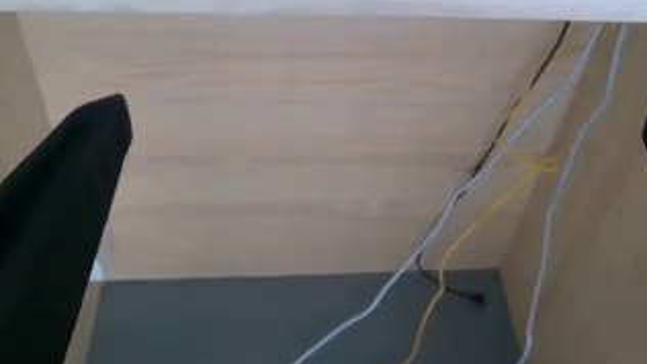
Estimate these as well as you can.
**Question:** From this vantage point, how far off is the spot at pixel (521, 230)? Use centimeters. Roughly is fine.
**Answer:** 114

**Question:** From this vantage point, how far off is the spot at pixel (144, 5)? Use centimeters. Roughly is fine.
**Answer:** 24

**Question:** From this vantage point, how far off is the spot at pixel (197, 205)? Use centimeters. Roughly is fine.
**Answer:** 107

